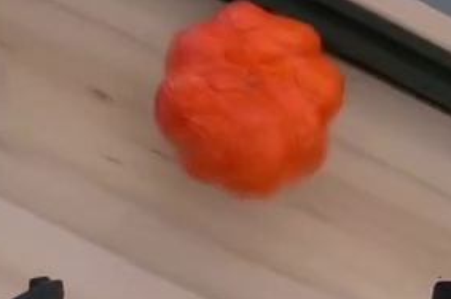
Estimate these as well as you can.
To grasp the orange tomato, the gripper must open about 7 cm.
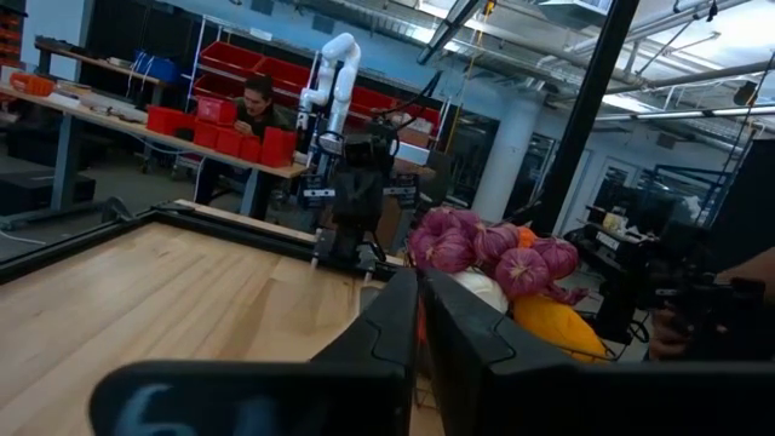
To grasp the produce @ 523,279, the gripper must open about 5 cm.
